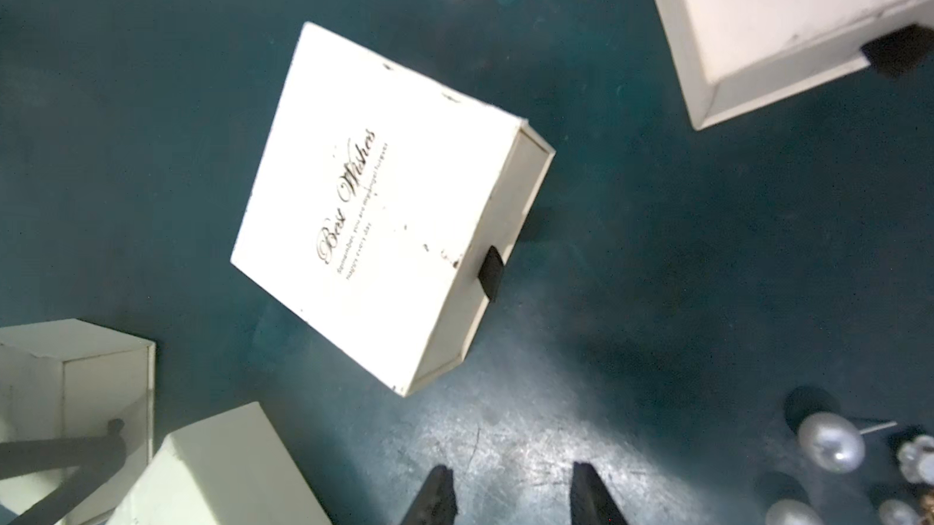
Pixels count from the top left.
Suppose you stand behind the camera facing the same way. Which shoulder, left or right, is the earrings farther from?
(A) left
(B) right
A
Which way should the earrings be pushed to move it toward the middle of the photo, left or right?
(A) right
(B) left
B
